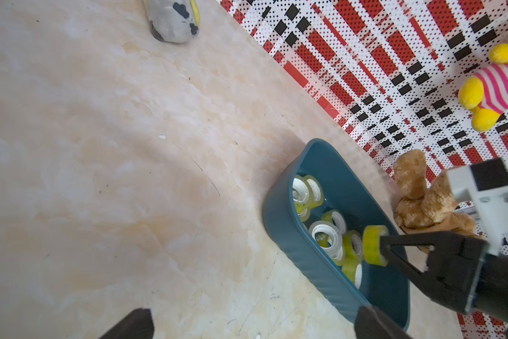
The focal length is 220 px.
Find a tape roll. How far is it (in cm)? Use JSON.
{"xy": [316, 201], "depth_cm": 34.0}
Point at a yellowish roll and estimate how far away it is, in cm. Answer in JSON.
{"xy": [375, 231], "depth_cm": 28.9}
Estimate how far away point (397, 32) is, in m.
0.424
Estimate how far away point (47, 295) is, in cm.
14.8
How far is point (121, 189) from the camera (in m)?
0.198
